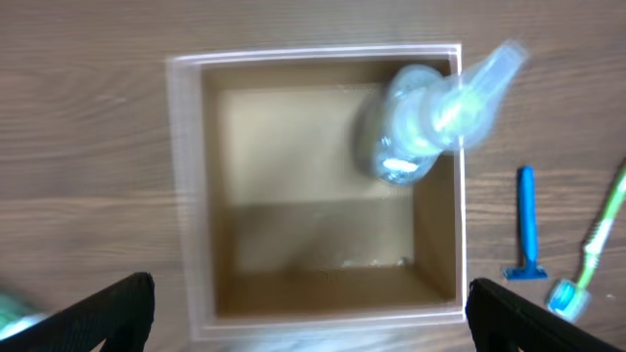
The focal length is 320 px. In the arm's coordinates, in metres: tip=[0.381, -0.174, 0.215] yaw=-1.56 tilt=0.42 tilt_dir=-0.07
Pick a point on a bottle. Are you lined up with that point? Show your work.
Bottle: at (440, 110)
Going straight down, the gripper lands at: (305, 201)
Error right in the image ≈ 0.067 m
Error up in the image ≈ 0.064 m
Image right, in the arm's axes = (cos(yaw), sin(yaw)) = (cos(-1.56), sin(-1.56)) = (0.011, -1.000)
Image up, in the arm's axes = (-sin(yaw), cos(yaw)) = (1.000, 0.011)
Move = error right × image right + error up × image up = 0.067 × (0.011, -1.000) + 0.064 × (1.000, 0.011) = (0.065, -0.066) m
New position = tip + move = (0.381, -0.174) + (0.065, -0.066) = (0.446, -0.240) m
Distance to move = √(0.065² + (-0.066)²) = 0.093 m
Lined up (within 0.02 m)? 0.093 ≥ 0.02, so no
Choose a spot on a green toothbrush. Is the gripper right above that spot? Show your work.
Green toothbrush: at (568, 299)
Going straight down, the gripper lands at: (305, 201)
Error right in the image ≈ 0.266 m
Error up in the image ≈ -0.097 m
Image right, in the arm's axes = (cos(yaw), sin(yaw)) = (cos(-1.56), sin(-1.56)) = (0.011, -1.000)
Image up, in the arm's axes = (-sin(yaw), cos(yaw)) = (1.000, 0.011)
Move = error right × image right + error up × image up = 0.266 × (0.011, -1.000) + (-0.097) × (1.000, 0.011) = (-0.094, -0.267) m
New position = tip + move = (0.381, -0.174) + (-0.094, -0.267) = (0.287, -0.441) m
Distance to move = √((-0.094)² + (-0.267)²) = 0.283 m
Lined up (within 0.02 m)? 0.283 ≥ 0.02, so no
